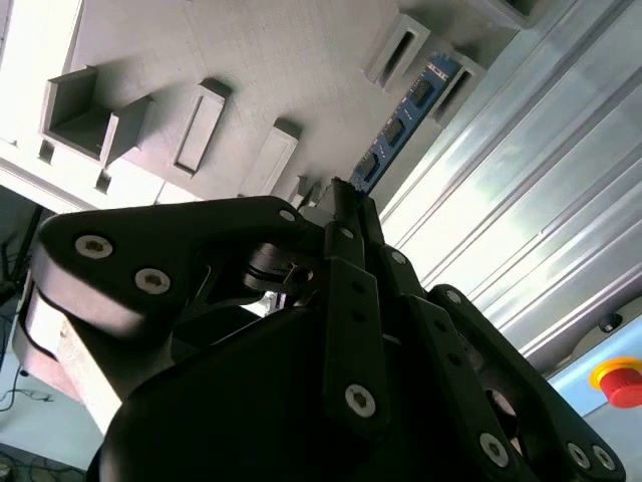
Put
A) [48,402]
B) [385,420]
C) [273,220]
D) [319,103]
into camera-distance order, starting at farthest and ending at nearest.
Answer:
[48,402] → [319,103] → [273,220] → [385,420]

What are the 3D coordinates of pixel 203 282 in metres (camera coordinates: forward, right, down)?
(0.100, -0.029, 0.011)

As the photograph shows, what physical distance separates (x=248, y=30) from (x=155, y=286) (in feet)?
0.607

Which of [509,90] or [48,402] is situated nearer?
[509,90]

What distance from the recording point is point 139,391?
60 millimetres

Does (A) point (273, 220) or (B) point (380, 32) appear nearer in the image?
(A) point (273, 220)

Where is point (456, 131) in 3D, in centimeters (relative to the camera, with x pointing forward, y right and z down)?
(24.3, 8.4, -6.6)

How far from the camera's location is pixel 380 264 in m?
0.126

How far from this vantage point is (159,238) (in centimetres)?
8.5

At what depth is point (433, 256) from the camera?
29.3cm

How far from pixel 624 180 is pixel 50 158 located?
382mm

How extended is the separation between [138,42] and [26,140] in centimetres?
11.3

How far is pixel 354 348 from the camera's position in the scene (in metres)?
0.077

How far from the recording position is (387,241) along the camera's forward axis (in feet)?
0.948

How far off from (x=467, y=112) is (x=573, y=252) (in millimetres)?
136

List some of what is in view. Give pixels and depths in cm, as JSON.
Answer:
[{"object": "tray", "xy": [201, 60], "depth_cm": 22.3}, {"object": "red stop button", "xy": [614, 380], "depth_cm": 27.7}, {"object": "ram", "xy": [401, 125], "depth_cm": 15.0}]

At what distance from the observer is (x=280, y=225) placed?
0.370 feet

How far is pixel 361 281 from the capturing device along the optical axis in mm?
100
